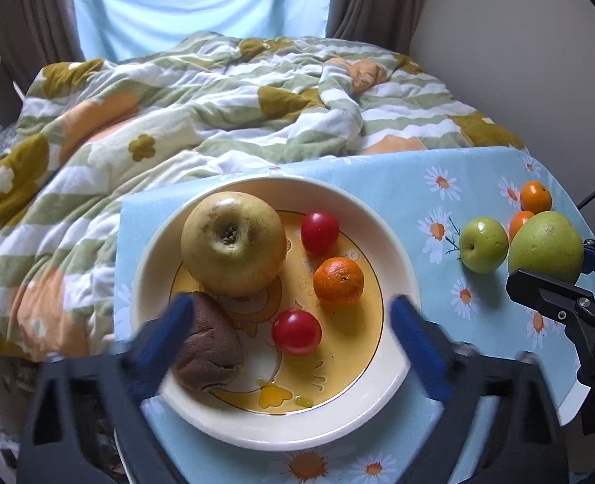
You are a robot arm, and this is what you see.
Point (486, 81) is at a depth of 677 millimetres.
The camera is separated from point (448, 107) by 652 millimetres.
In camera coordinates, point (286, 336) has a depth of 150 millimetres.
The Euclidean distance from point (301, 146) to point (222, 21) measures 1073 millimetres.
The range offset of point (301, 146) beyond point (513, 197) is 181 millimetres.
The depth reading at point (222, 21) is 886 millimetres.
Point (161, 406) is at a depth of 143 millimetres.
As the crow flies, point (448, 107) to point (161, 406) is 964 millimetres.
